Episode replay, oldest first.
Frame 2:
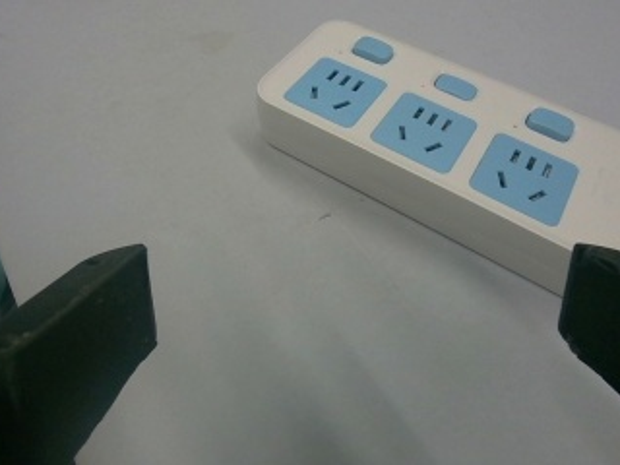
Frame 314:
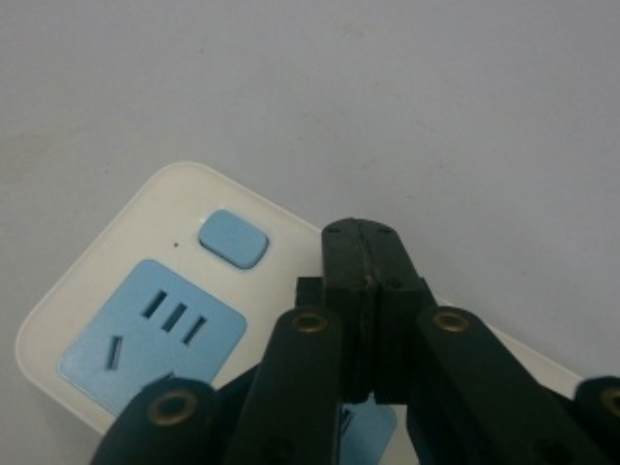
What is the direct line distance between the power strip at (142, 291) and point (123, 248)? 0.014 m.
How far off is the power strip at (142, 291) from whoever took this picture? 0.108 m.
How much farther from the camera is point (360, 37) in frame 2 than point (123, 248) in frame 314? 0.088 m.
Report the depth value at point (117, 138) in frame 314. 0.160 m.
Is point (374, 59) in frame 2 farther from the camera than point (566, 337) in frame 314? Yes.
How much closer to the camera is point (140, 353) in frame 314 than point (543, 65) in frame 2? 0.134 m.
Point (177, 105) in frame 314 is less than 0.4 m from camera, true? Yes.
